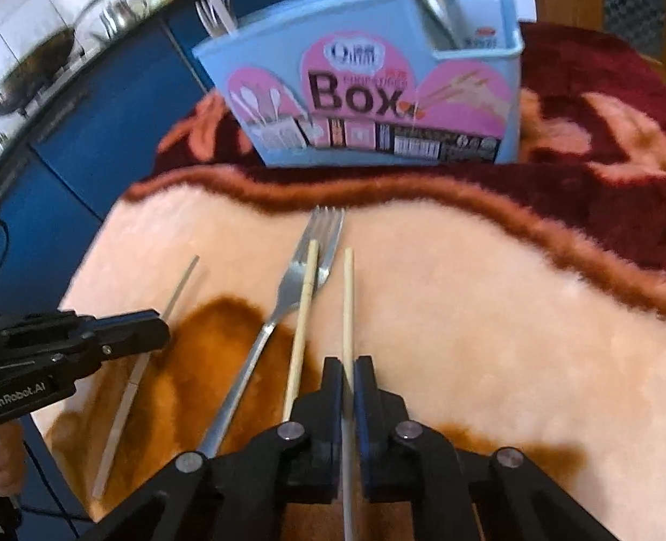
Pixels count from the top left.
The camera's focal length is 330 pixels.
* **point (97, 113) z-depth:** 0.505 m
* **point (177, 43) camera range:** 0.538 m
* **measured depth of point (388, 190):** 0.178 m
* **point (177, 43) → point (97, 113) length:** 0.228 m
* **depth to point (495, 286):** 0.128 m
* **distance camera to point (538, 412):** 0.095 m
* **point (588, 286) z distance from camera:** 0.111 m
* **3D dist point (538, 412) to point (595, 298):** 0.055 m
